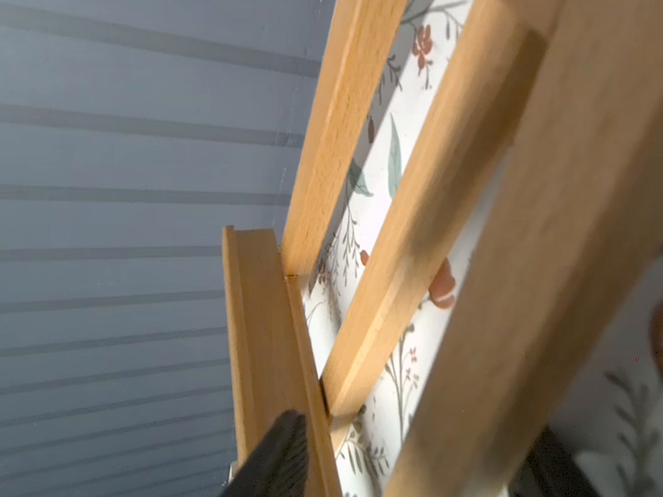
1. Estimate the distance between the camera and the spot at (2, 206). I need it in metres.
0.309 metres.
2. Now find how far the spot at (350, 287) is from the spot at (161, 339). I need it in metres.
0.304 metres.
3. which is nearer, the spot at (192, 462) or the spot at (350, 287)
The spot at (350, 287).
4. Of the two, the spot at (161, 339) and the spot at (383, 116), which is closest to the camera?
The spot at (383, 116).
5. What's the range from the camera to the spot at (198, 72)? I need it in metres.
0.262 metres.
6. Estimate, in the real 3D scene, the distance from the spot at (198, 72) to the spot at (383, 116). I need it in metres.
0.152 metres.
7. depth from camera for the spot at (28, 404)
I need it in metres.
0.473 metres.
